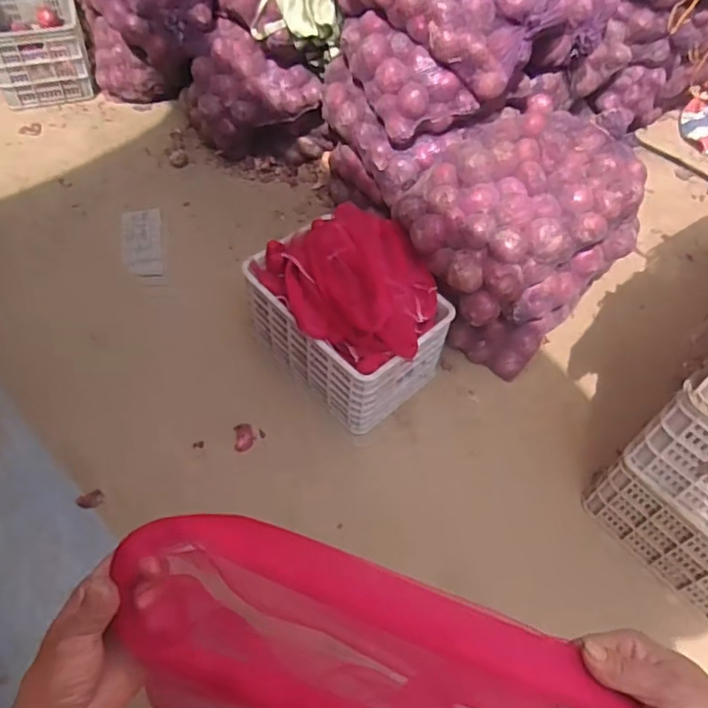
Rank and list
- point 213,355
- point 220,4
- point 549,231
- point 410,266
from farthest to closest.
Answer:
point 220,4
point 213,355
point 410,266
point 549,231

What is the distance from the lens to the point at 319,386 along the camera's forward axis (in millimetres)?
1638

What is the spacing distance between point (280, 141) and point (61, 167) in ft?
2.581

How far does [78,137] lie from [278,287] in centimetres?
121.5

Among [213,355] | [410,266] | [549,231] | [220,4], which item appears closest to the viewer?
[549,231]

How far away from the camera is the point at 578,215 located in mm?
1460

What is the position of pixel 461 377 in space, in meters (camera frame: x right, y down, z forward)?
(0.317, 0.069, 1.757)

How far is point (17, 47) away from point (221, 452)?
5.374 ft

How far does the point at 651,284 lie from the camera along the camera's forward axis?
1.978 m

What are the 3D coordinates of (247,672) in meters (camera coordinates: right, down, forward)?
(-0.072, 0.215, 0.402)

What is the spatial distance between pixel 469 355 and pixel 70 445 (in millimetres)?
1136

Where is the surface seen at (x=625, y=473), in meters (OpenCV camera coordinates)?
(0.618, 0.272, 1.360)

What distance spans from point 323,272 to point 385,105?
50.3cm

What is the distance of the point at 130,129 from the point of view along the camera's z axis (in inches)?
88.24

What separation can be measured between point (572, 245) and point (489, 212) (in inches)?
8.74

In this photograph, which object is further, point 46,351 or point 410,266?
point 46,351

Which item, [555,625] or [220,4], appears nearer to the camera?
[555,625]

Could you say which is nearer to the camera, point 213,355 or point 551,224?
point 551,224

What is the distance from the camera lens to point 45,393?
5.519ft

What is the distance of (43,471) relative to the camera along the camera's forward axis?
4.971ft

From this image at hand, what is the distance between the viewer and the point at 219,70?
1.963m

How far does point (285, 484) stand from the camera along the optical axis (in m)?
1.589

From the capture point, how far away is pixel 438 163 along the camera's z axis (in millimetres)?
1629
